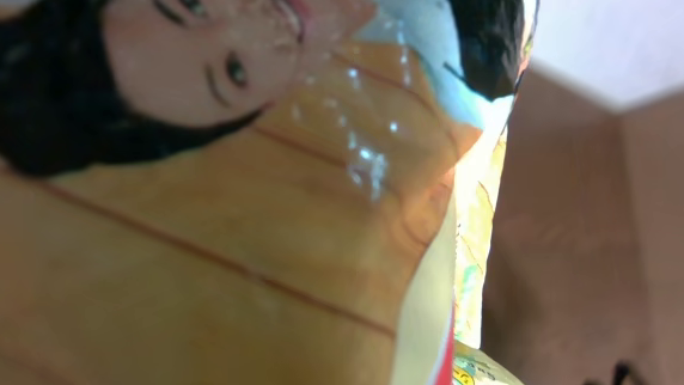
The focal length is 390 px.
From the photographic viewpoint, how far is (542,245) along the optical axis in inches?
25.86

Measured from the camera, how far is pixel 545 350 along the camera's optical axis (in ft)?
2.020

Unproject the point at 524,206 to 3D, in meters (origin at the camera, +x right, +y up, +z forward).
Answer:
(0.307, -0.023, 0.651)

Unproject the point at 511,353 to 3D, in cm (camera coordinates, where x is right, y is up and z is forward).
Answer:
(25.2, -23.9, 57.4)

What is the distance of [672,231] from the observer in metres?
0.788

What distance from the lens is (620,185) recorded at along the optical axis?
2.791 ft

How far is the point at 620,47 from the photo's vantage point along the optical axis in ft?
2.280

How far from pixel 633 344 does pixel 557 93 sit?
518 mm

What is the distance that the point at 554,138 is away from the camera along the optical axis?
2.431 ft

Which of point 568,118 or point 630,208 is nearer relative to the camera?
point 568,118

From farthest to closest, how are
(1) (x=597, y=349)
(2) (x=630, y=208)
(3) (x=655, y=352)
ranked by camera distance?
1. (2) (x=630, y=208)
2. (3) (x=655, y=352)
3. (1) (x=597, y=349)

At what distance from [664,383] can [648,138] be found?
1.674ft

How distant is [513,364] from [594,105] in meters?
0.618

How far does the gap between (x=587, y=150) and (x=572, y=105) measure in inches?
3.87

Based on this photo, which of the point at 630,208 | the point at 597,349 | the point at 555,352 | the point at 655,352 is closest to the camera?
the point at 555,352

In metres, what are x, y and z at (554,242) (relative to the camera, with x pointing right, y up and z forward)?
(0.373, -0.087, 0.677)

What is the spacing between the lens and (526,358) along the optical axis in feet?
1.936

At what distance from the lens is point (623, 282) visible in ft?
2.550

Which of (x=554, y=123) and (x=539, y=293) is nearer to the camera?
(x=539, y=293)

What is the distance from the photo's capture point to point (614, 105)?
904 millimetres

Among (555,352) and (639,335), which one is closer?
(555,352)

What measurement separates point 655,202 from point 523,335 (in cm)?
49.9

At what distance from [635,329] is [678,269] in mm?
149
